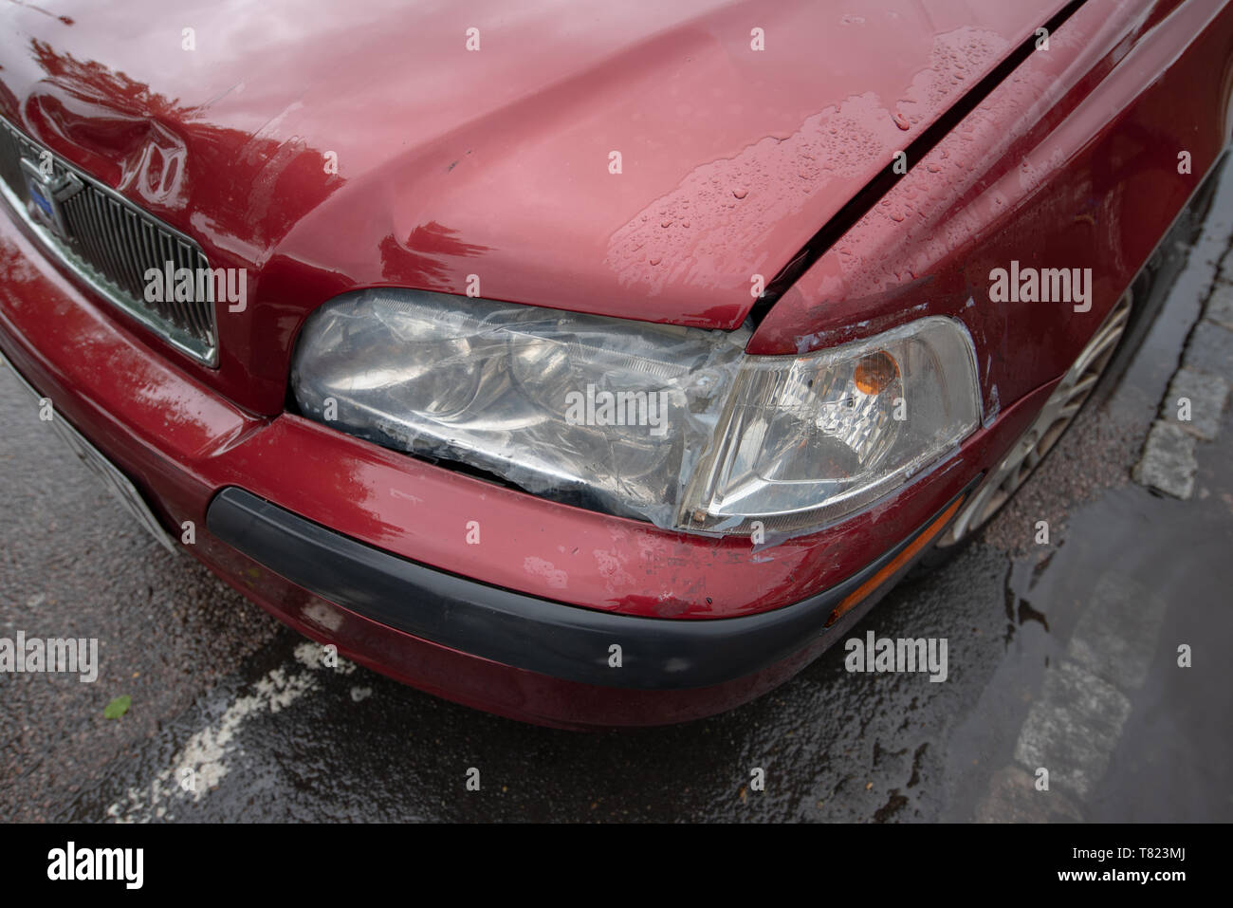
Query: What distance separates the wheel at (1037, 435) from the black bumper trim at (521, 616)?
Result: The direct distance between the wheel at (1037, 435) and the black bumper trim at (521, 616) works out to 82.6 cm.
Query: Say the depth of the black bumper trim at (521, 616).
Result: Relative to the camera, the black bumper trim at (521, 616) sits at a depth of 85.3 cm.
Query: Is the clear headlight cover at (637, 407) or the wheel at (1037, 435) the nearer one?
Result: The clear headlight cover at (637, 407) and the wheel at (1037, 435) differ in depth, and the closer of them is the clear headlight cover.
